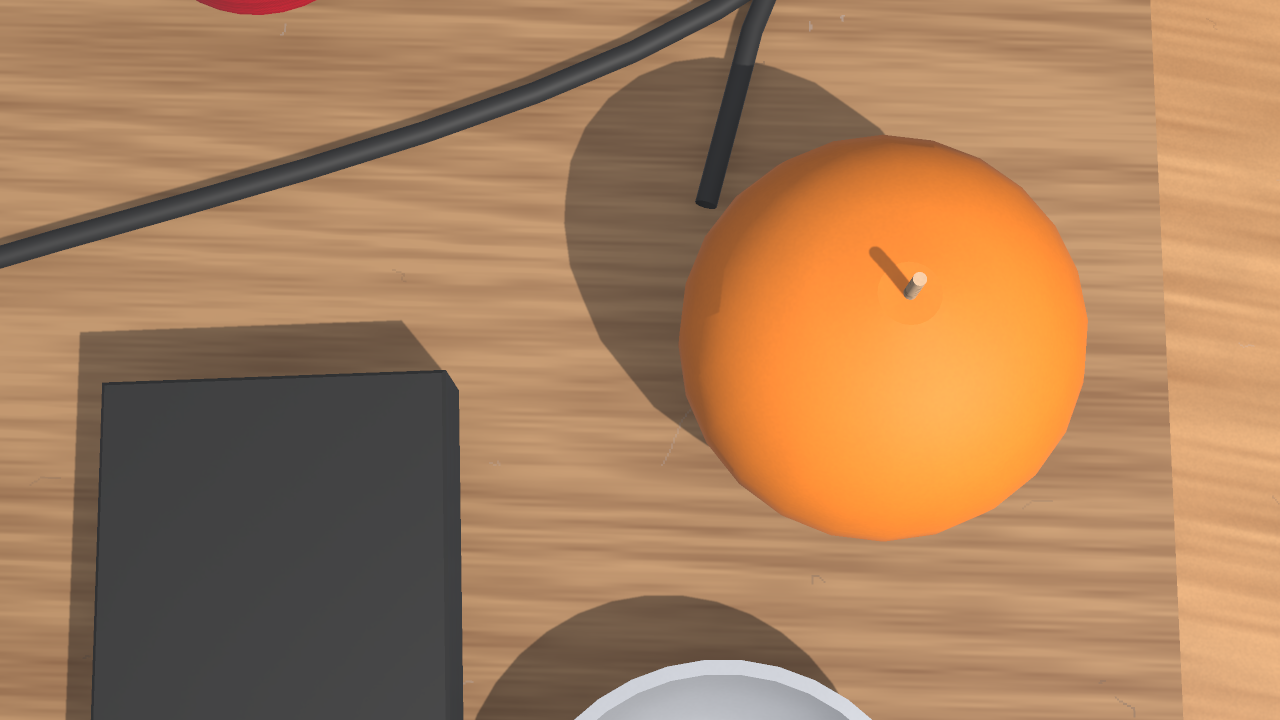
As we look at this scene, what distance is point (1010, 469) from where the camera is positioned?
0.966 feet

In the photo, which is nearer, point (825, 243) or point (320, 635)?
point (825, 243)

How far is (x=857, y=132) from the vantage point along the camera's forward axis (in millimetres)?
368

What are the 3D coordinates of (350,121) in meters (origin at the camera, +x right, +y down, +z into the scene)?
(-0.069, -0.057, 0.369)

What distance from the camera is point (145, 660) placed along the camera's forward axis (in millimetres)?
318

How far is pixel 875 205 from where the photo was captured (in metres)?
0.288

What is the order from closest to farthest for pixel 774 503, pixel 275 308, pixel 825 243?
1. pixel 825 243
2. pixel 774 503
3. pixel 275 308

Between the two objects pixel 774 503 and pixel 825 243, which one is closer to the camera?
pixel 825 243

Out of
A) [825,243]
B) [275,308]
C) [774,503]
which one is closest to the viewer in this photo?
[825,243]

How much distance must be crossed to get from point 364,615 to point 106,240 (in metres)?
0.114

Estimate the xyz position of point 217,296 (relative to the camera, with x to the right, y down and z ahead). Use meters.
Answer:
(-0.098, -0.015, 0.360)

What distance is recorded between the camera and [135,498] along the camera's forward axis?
0.325 metres

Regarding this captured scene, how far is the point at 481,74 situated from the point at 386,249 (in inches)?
1.90

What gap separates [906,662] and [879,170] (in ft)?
0.376

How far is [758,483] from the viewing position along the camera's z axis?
305 millimetres

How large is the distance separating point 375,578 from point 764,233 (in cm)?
10.8

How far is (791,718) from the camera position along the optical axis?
32.9cm

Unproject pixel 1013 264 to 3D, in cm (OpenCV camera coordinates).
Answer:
(6.9, -1.8, 28.7)

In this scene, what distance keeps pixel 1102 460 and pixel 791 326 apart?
0.347ft

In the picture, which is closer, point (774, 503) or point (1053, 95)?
point (774, 503)

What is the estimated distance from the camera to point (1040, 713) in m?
0.340

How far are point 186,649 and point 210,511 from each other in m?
0.029

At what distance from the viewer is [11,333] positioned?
0.358 m
